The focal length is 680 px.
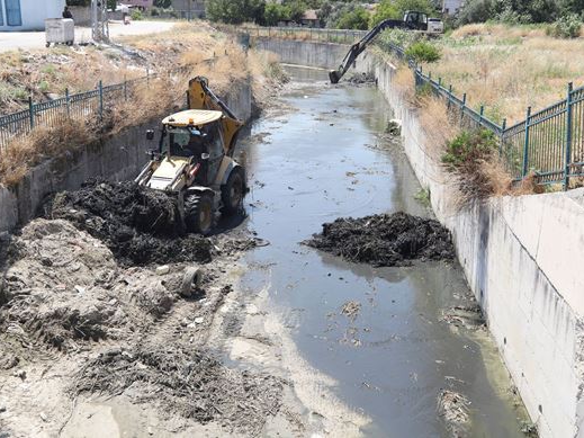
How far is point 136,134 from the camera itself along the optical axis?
60.5 ft

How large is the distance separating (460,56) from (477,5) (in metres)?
30.5

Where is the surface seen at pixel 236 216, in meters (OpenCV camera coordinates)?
(-1.38, -0.06, 16.99)

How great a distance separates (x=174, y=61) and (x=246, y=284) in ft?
59.7

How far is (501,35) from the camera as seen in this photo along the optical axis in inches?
1724

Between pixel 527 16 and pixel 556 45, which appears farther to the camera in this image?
pixel 527 16

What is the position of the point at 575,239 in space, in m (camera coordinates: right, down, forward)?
(3.22, 0.23, 7.65)

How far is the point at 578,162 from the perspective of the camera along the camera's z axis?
8805mm

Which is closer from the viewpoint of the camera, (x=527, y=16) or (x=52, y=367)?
(x=52, y=367)

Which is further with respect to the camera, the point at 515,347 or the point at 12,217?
the point at 12,217

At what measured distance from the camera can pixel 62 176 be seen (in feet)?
46.3

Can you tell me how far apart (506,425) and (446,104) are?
11087 millimetres

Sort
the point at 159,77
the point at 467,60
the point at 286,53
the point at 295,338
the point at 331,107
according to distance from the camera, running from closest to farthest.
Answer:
the point at 295,338, the point at 159,77, the point at 467,60, the point at 331,107, the point at 286,53

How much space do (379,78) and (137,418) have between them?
38354 mm

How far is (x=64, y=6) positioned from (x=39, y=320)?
102ft

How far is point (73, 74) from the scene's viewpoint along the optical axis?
1969 centimetres

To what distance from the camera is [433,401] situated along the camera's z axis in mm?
9351

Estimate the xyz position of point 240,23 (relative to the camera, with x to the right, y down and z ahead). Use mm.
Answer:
(-5470, -20704, 71636)

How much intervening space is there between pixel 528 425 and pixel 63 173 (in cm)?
1020

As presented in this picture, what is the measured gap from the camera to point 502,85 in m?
20.7

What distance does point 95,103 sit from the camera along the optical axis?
54.8 ft

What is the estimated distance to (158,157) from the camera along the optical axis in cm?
1541

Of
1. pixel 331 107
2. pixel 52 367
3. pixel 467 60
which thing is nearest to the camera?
pixel 52 367
